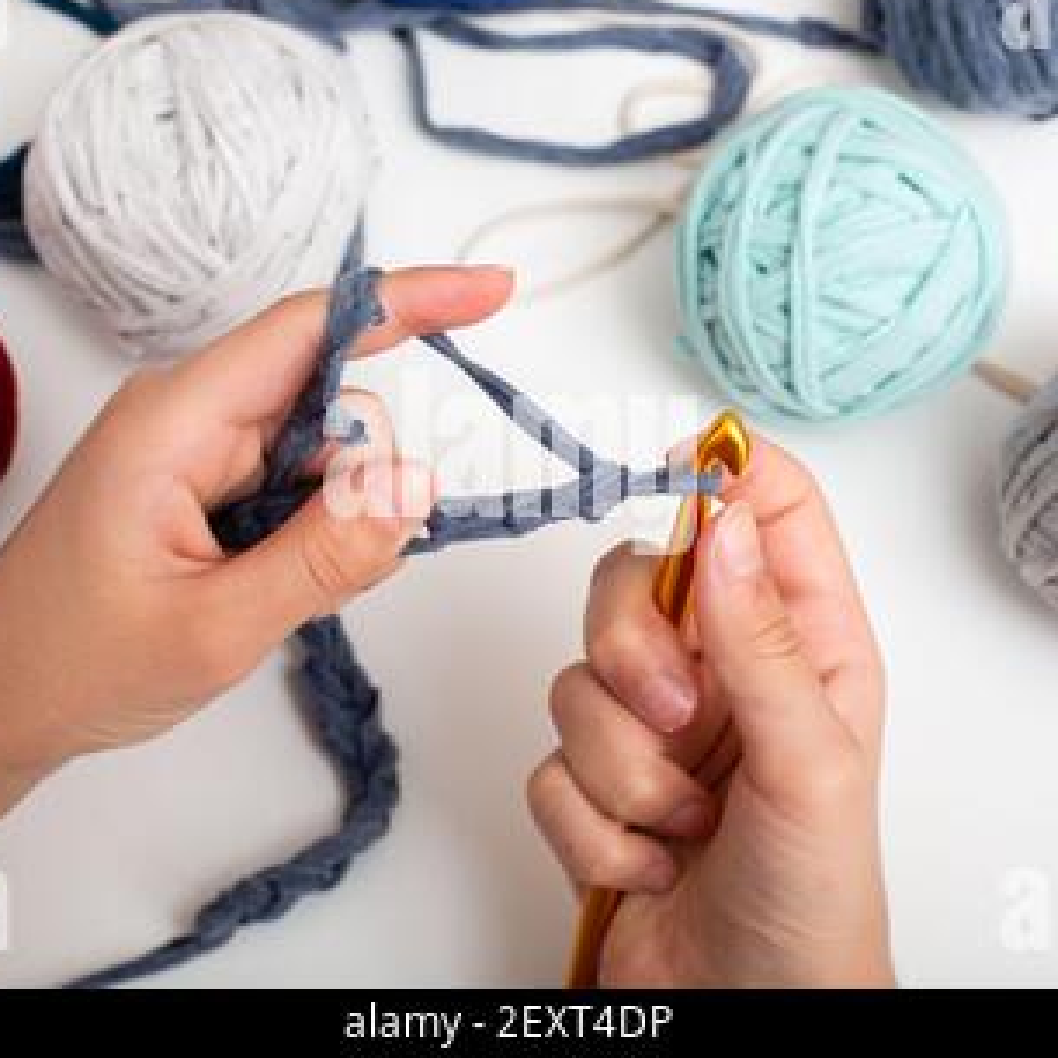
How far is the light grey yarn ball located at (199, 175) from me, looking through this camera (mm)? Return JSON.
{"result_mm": 692}
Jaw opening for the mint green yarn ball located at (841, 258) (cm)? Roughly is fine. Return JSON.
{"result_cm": 9}
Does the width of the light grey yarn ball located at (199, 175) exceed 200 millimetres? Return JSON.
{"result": false}
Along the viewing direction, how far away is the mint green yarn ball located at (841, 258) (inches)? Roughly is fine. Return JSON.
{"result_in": 27}
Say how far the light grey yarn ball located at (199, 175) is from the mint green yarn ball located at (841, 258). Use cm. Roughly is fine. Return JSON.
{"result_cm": 17}
